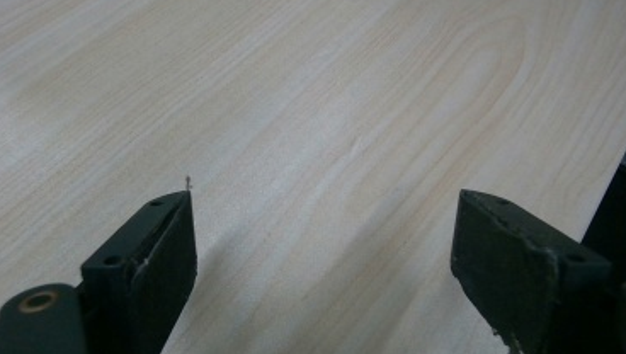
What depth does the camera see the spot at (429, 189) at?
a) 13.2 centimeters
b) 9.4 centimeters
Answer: a
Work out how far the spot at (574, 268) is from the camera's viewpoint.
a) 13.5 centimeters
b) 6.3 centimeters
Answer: b
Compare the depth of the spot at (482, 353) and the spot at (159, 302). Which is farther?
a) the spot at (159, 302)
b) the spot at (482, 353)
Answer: b
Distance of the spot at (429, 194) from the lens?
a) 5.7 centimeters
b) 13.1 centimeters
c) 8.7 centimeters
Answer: b
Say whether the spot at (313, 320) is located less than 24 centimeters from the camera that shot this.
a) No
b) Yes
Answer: b
